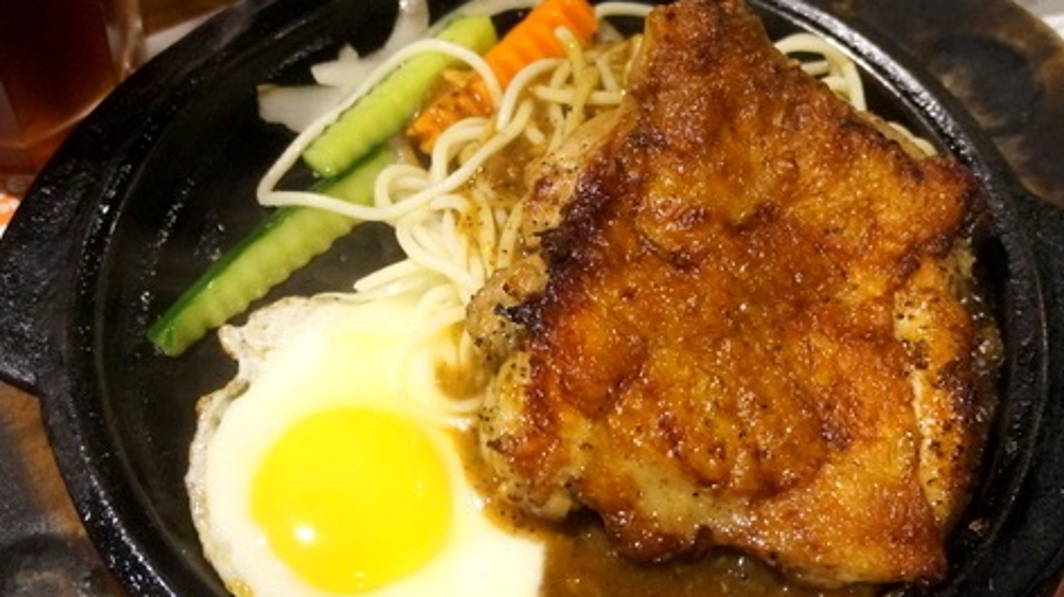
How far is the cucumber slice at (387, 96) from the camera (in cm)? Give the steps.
Opposite edges: (311, 172), (491, 19)
True span ≈ 6.1 cm
Span in the image = √((491 − 311)² + (172 − 19)²) = 236 px
Focal length ≈ 1560 px
Distance = focal length × true span / span in the image = 1560 × 6.1 / 236 = 40.3 cm
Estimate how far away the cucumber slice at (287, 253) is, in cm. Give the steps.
Opposite edges: (150, 343), (395, 157)
True span ≈ 7.5 cm
Span in the image = √((395 − 150)² + (343 − 157)²) = 308 px
Distance = focal length × true span / span in the image = 1560 × 7.5 / 308 = 38.0 cm
